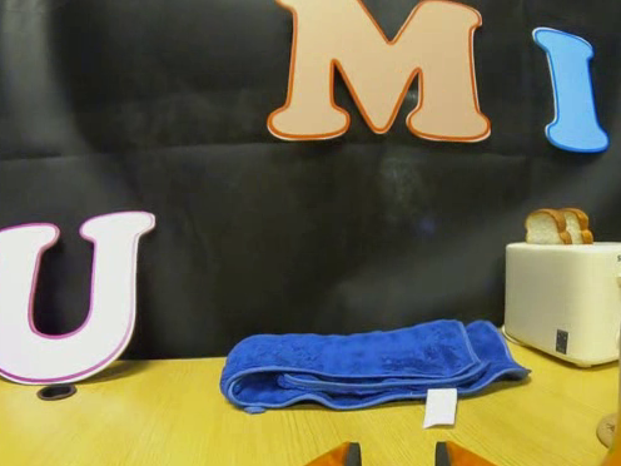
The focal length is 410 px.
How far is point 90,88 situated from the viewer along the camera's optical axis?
0.66m

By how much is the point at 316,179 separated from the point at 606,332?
0.53 meters

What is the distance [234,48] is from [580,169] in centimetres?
76.1

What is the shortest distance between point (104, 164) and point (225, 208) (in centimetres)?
26.5

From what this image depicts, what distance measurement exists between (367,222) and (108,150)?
20.18 inches

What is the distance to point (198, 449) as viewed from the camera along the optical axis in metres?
0.32

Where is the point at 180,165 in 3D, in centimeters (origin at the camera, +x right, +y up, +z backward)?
(-23.4, 13.6, -68.3)

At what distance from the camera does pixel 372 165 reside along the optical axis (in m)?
0.69

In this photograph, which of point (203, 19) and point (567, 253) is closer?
point (567, 253)

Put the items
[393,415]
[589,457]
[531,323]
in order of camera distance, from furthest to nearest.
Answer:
[531,323] > [393,415] > [589,457]

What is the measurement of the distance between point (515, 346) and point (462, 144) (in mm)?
428

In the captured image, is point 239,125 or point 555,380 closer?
point 555,380

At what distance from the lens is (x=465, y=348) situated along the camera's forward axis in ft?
1.68

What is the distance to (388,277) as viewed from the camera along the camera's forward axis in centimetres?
71.9

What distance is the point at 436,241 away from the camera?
715mm

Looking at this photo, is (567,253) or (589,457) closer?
(589,457)

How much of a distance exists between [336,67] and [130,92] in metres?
0.38

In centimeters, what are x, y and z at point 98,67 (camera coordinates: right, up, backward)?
(-44.1, 37.2, -65.4)

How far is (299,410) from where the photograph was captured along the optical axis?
16.09 inches

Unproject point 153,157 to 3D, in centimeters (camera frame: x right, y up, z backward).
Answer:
(-29.0, 15.7, -68.1)

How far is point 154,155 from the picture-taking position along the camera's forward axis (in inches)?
26.79

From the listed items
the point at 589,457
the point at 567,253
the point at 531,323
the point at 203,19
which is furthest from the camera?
the point at 203,19

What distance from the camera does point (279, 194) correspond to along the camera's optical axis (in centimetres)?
69.2
